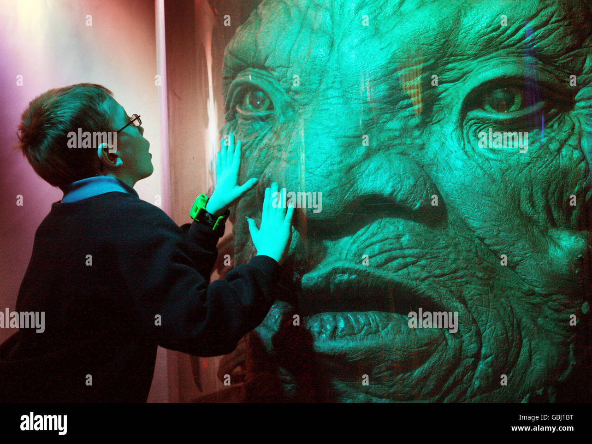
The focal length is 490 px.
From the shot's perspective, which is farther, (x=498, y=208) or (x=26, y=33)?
(x=26, y=33)

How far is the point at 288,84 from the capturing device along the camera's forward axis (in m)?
1.31

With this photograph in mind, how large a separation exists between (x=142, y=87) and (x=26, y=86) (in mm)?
358

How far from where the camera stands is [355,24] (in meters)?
1.27

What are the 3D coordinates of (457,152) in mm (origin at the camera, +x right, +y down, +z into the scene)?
(427, -183, 1285)

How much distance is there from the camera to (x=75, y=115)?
125cm

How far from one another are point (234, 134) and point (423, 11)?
596 mm

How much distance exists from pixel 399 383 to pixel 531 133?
2.43 ft

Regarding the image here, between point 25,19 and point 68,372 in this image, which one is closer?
point 68,372

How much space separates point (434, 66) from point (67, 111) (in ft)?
3.14

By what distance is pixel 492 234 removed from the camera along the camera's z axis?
49.7 inches

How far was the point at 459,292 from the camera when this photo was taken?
125 cm

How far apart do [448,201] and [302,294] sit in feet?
1.49

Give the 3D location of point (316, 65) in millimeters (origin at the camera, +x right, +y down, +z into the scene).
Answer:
(54, -414, 1285)

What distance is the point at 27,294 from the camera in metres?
1.28

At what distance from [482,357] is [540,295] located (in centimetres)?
22

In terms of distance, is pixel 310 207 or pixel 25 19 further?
pixel 25 19

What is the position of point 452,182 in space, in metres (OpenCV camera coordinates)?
(0.41, -0.10, 1.28)

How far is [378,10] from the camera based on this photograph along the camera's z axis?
4.17 ft

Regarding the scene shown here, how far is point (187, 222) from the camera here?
139 centimetres

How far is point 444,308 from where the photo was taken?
124 centimetres
